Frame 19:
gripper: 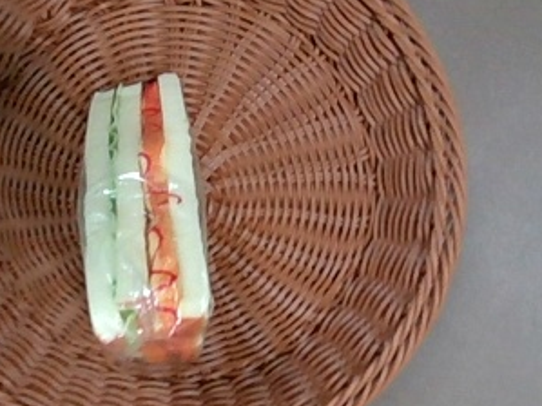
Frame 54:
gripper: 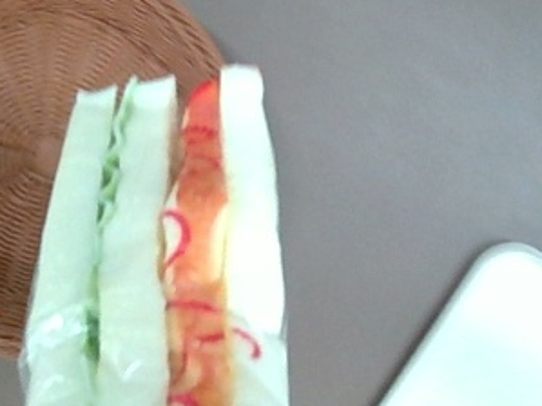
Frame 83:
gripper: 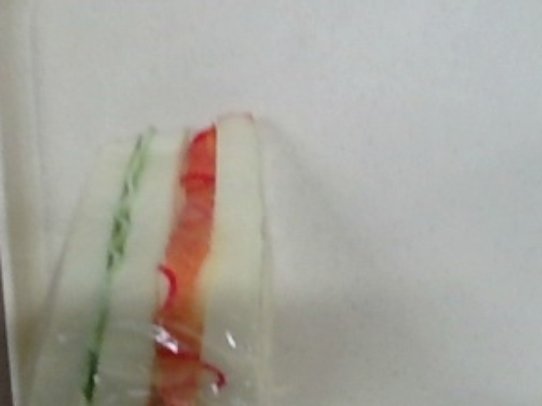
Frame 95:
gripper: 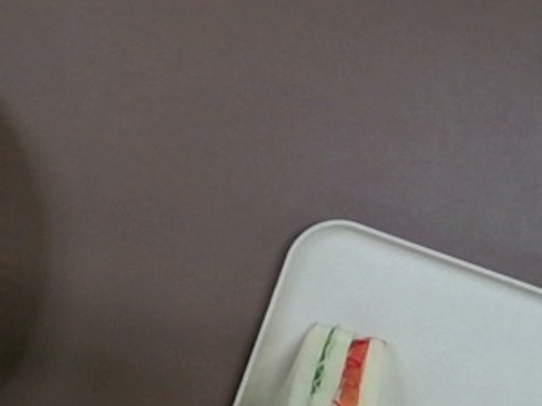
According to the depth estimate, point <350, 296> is 455 mm from the camera.
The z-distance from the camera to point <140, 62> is 468 mm.
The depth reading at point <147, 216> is 463 mm.
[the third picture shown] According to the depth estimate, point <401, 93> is 214 mm from the camera.
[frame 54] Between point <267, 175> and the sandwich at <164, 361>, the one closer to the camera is the sandwich at <164, 361>.
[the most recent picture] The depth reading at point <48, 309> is 463 mm.
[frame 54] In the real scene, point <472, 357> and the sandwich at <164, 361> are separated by 492 mm, point to point.
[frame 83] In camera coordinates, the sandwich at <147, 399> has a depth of 151 mm.
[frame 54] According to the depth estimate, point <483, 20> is 532 mm from the camera.
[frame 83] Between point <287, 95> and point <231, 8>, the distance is 32 mm.
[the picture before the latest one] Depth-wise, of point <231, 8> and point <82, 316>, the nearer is point <82, 316>.
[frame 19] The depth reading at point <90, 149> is 341 mm.
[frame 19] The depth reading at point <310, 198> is 385 mm.
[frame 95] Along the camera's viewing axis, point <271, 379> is 455 mm out.
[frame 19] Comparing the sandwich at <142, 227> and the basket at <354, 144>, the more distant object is the basket.
